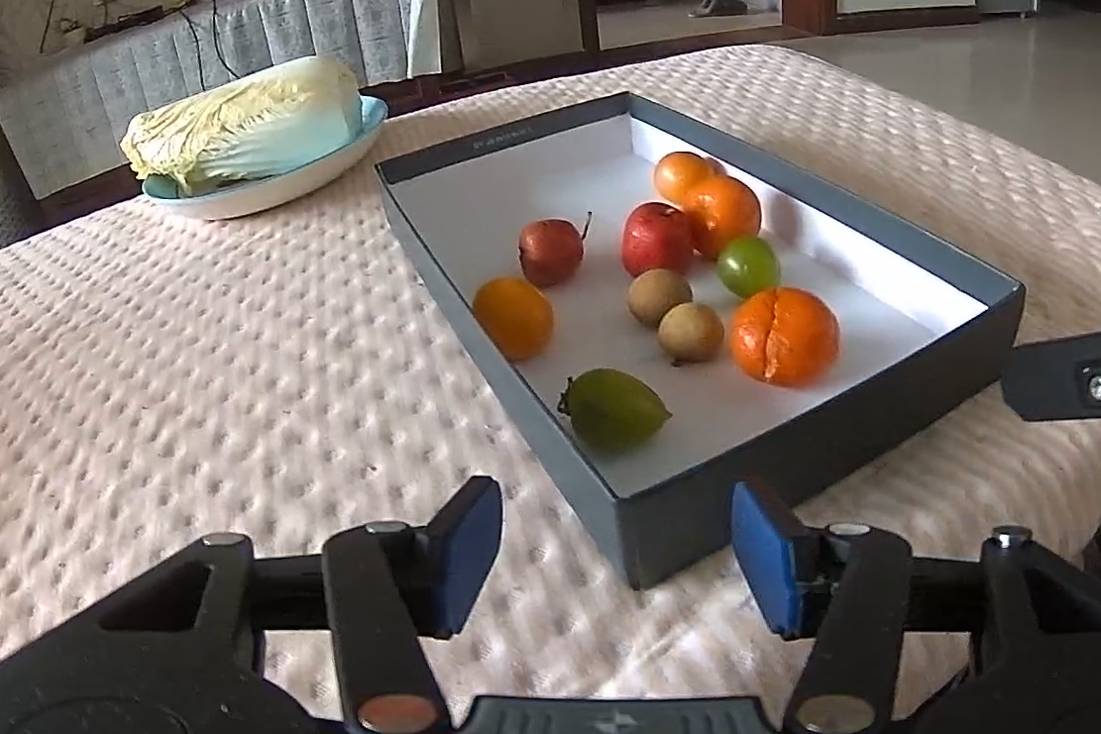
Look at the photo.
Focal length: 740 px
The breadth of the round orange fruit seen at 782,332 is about 0.041 m.
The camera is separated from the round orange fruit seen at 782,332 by 0.262 m.
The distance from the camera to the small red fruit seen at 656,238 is 0.331 m.
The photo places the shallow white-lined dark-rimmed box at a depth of 0.220 m.
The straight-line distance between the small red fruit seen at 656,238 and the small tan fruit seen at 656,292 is 0.037 m.
